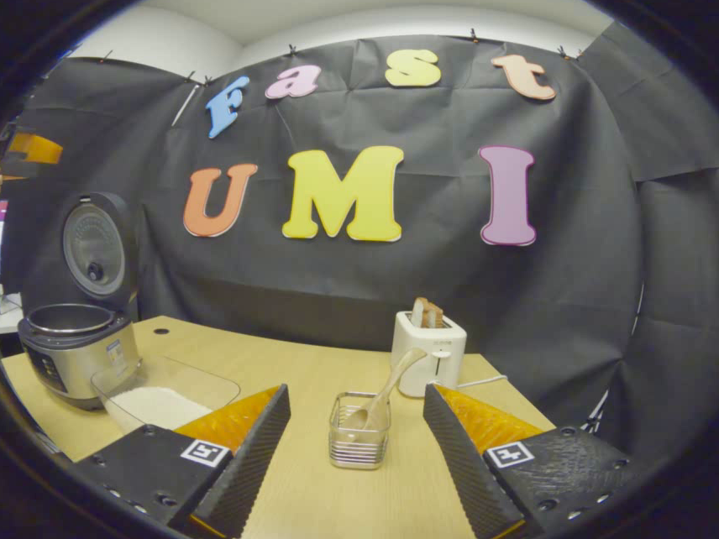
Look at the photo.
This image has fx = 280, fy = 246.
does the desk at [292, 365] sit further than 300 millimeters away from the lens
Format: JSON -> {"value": true}
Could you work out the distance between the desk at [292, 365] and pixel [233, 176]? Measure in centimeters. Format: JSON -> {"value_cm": 75.9}
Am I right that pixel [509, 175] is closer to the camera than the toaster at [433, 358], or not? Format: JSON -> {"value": false}
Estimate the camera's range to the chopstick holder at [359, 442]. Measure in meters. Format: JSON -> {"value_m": 0.279}
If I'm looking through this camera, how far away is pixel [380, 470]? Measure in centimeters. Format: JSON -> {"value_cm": 27.5}
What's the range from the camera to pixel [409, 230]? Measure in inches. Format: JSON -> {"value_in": 28.3}
